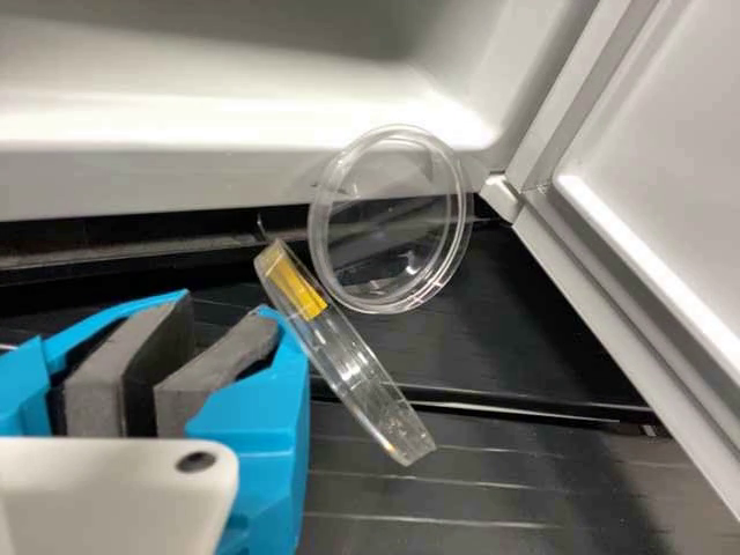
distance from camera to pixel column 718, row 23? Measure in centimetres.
19.2 cm
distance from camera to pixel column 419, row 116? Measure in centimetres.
27.6 cm
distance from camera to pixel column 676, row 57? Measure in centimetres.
20.6 cm
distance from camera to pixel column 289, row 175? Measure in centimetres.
22.9 cm
